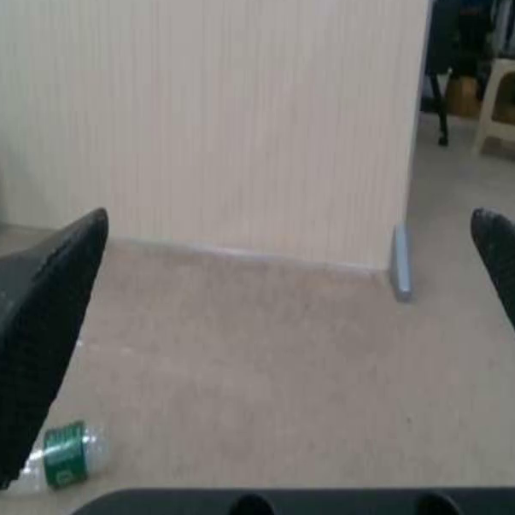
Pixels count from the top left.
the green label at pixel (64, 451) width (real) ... 56 millimeters.
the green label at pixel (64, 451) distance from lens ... 606 millimeters.
